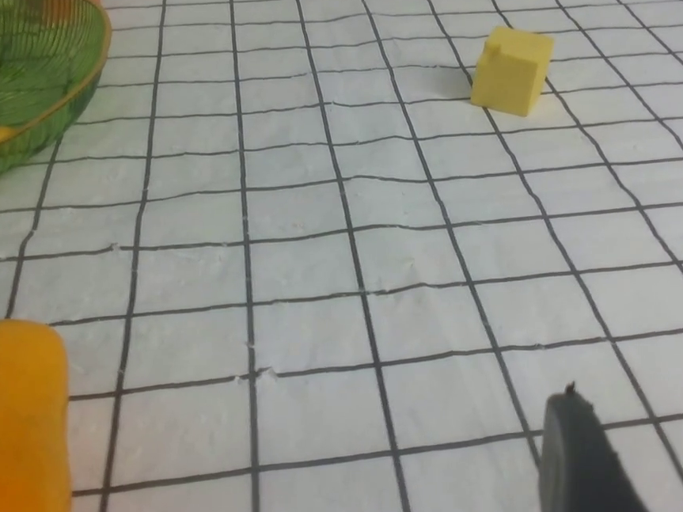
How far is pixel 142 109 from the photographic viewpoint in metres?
0.428

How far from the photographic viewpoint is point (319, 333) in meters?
0.305

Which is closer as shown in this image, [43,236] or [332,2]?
[43,236]

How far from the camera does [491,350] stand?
0.303 m

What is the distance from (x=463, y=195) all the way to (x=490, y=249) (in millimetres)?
43

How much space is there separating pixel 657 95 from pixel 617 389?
25.1 centimetres

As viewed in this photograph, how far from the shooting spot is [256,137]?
1.351 ft

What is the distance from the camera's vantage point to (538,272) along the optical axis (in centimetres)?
33.9

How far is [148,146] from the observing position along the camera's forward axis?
0.401 meters

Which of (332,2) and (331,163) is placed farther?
(332,2)

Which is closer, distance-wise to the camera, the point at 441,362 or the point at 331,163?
the point at 441,362

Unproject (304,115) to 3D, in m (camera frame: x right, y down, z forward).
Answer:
(-0.022, -0.084, 0.430)

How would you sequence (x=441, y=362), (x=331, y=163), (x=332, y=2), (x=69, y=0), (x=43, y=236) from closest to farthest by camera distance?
1. (x=441, y=362)
2. (x=43, y=236)
3. (x=331, y=163)
4. (x=69, y=0)
5. (x=332, y=2)

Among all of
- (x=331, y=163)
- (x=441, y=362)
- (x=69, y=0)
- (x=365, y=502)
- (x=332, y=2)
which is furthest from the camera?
(x=332, y=2)

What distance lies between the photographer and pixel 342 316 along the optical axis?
1.026ft

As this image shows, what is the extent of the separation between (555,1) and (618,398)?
37.9cm

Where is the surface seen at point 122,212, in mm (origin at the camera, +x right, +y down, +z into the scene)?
(-109, -22, 358)

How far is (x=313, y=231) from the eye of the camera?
354 millimetres

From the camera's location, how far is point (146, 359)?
29.2 cm

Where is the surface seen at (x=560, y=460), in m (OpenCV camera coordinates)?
(0.029, 0.027, 0.093)

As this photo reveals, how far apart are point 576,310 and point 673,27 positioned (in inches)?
12.63

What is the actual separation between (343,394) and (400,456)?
1.35 inches

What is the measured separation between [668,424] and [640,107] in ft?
0.794
